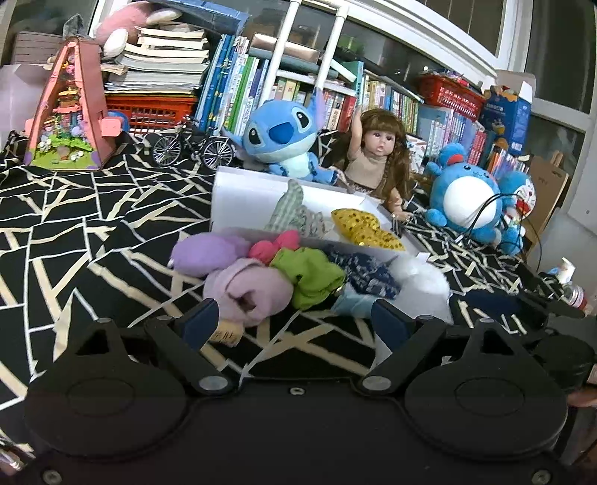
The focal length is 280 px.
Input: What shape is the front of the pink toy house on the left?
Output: It is roughly triangular, narrowing towards the top.
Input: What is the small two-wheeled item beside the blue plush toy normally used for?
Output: Display or play, as a model bicycle
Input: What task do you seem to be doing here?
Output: I seem to be sorting or packing soft, cloth-like items into or out of an open white box.
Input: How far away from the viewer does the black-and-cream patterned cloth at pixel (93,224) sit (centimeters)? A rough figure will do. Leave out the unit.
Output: 26
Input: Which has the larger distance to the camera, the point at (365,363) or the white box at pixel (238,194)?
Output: white box at pixel (238,194)
